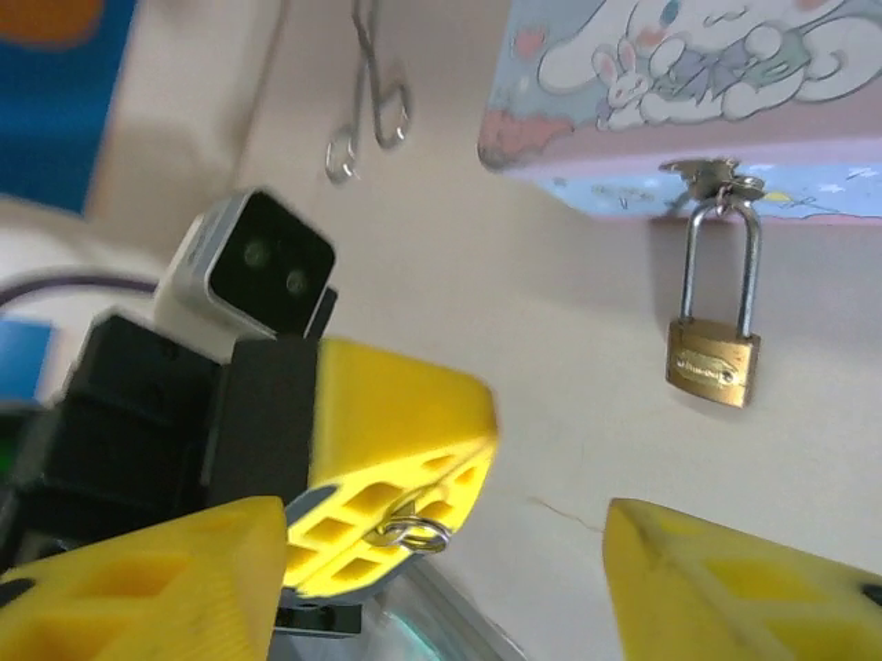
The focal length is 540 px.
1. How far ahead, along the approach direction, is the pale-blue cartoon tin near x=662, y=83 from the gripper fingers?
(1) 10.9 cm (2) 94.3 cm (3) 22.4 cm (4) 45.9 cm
1
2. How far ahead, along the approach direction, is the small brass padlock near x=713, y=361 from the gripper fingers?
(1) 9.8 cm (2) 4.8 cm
1
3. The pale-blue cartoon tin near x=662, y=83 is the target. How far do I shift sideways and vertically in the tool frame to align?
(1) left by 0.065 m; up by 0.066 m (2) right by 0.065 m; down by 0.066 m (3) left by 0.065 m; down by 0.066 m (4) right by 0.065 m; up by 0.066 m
4
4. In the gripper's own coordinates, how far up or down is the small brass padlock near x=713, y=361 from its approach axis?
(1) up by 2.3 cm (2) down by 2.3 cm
2
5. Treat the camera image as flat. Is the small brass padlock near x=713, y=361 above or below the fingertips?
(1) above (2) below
1
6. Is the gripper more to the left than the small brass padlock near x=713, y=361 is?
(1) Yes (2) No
1
